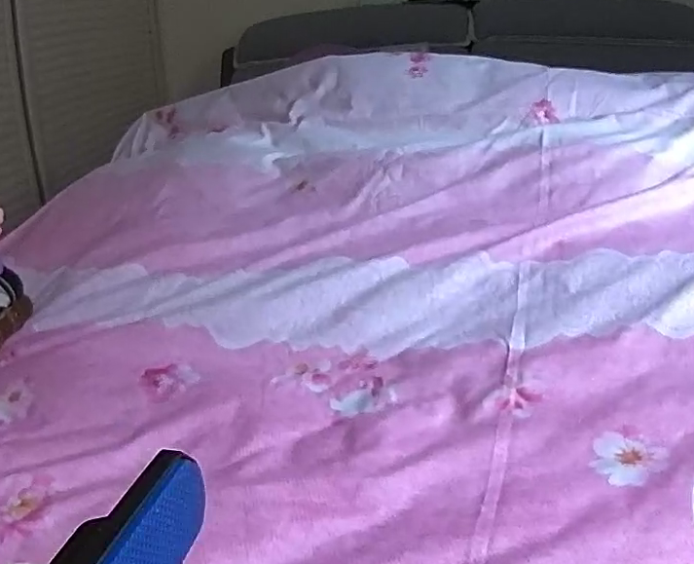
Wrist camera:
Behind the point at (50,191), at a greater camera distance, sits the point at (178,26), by 0.554 meters.
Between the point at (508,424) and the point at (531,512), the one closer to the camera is the point at (531,512).
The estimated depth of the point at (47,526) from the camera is 0.401 meters.
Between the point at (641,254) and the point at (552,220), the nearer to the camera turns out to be the point at (641,254).
